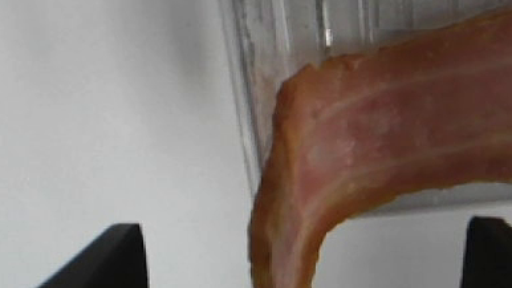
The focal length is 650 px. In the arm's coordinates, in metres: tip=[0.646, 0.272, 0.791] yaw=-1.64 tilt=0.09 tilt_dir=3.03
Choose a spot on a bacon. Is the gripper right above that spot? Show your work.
Bacon: at (495, 97)
Going straight down, the gripper lands at: (301, 236)
Error right in the image ≈ 0.048 m
Error up in the image ≈ 0.010 m
Image right, in the arm's axes = (cos(yaw), sin(yaw)) = (cos(-1.64), sin(-1.64)) = (-0.069, -0.998)
Image up, in the arm's axes = (-sin(yaw), cos(yaw)) = (0.998, -0.069)
Move = error right × image right + error up × image up = 0.048 × (-0.069, -0.998) + 0.010 × (0.998, -0.069) = (0.007, -0.049) m
New position = tip + move = (0.646, 0.272) + (0.007, -0.049) = (0.653, 0.223) m
Distance to move = √(0.007² + (-0.049)²) = 0.049 m
Lined up (within 0.02 m)? 0.049 ≥ 0.02, so no
